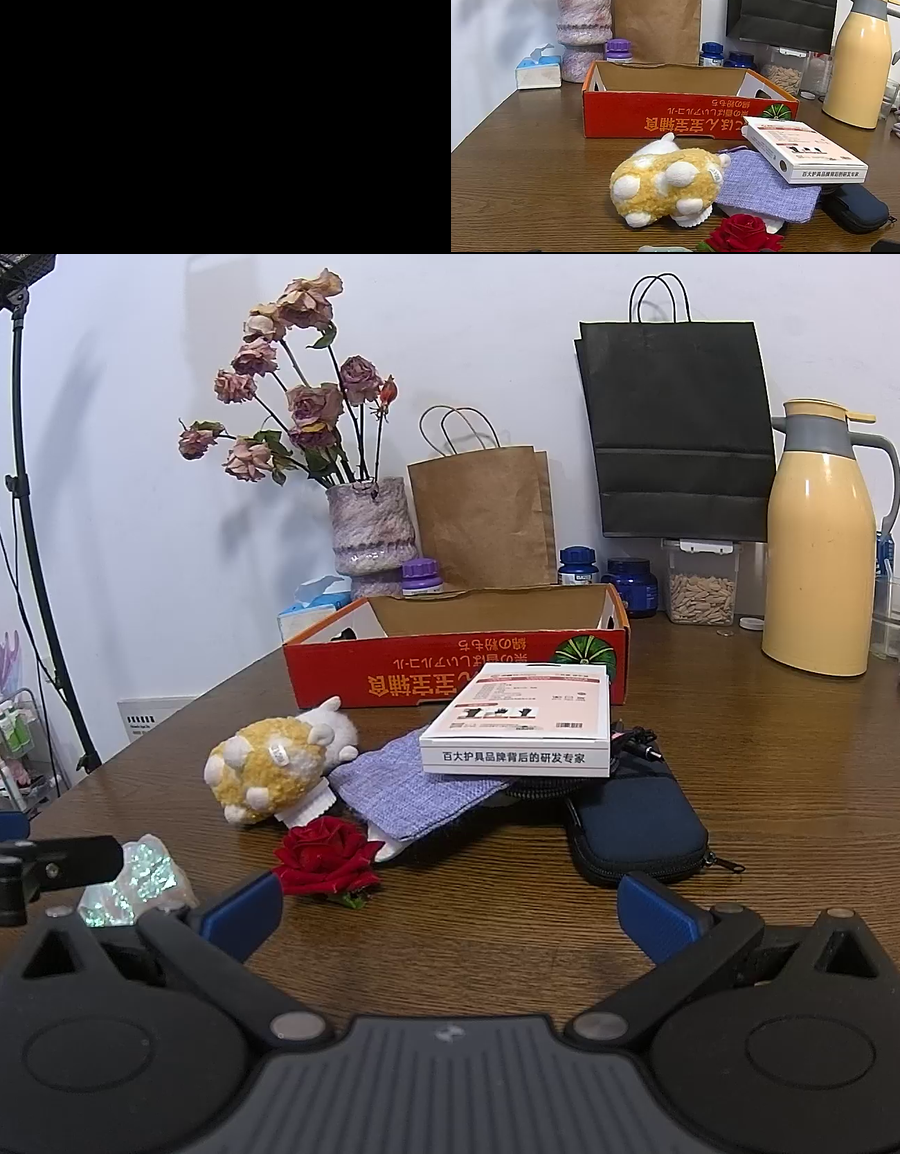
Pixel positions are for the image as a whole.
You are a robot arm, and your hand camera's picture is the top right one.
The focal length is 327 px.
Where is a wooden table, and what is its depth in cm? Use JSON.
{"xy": [479, 187], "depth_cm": 33.5}
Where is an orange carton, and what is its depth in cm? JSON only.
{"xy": [680, 113], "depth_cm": 44.8}
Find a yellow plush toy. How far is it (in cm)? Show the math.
Pixel: (666, 187)
Endpoints: (618, 166), (712, 204)
Apparent size = sqrt((712 - 618)^2 + (204 - 166)^2) = 101 px
Real size ≈ 8.6 cm
Depth = focal length * real size / apparent size = 327 * 8.6 / 101 = 27.8 cm
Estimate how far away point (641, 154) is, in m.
0.316
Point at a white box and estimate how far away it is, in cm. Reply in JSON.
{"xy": [802, 150], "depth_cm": 30.7}
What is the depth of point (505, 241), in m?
0.266
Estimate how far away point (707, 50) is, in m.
0.752
